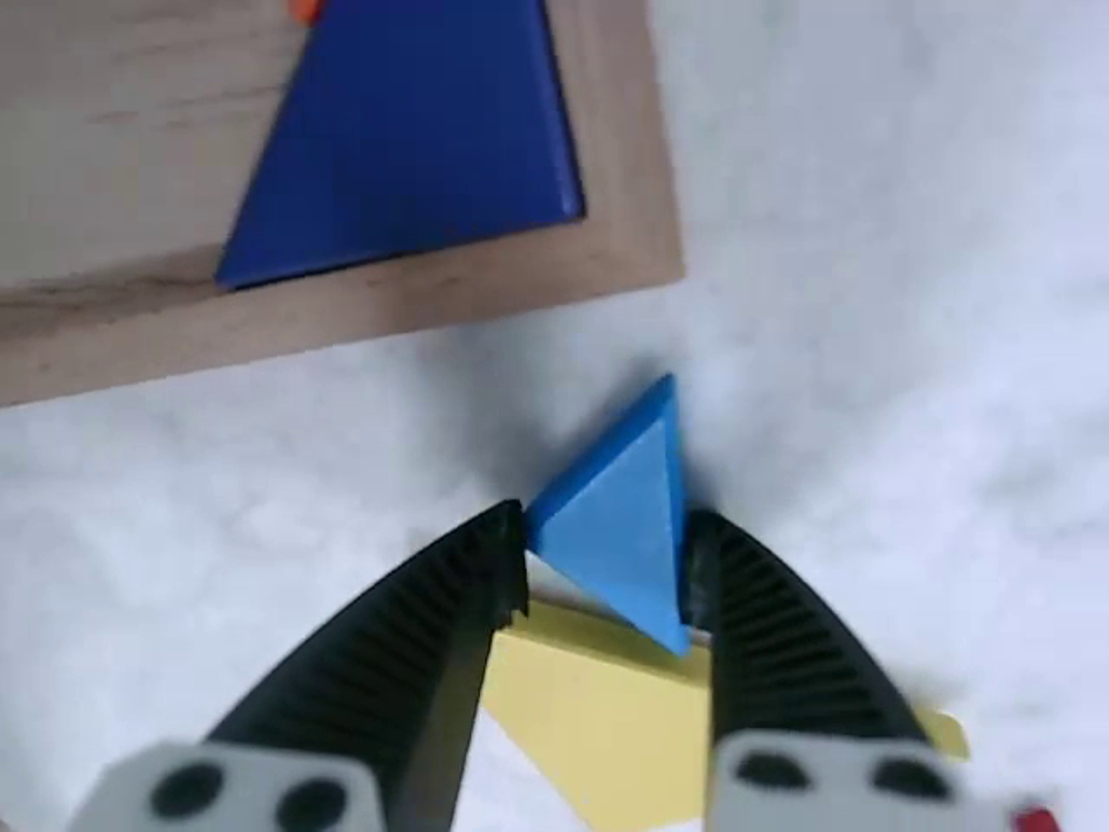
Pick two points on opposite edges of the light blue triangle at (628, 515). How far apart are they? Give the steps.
Real span ≈ 2.2 cm
Opposite edges: (529, 518), (683, 514)
Apparent span = sqrt((683 - 529)^2 + (518 - 514)^2) = 154 px
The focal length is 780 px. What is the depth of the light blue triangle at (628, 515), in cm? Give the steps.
Distance = focal length * real span / apparent span = 780 * 2.2 / 154 = 11.1 cm
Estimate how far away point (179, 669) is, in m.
0.152
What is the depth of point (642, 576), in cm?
11.4
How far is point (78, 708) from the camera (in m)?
0.166
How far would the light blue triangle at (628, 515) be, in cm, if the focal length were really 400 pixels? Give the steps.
Distance = focal length * real span / apparent span = 400 * 2.2 / 154 = 5.7 cm
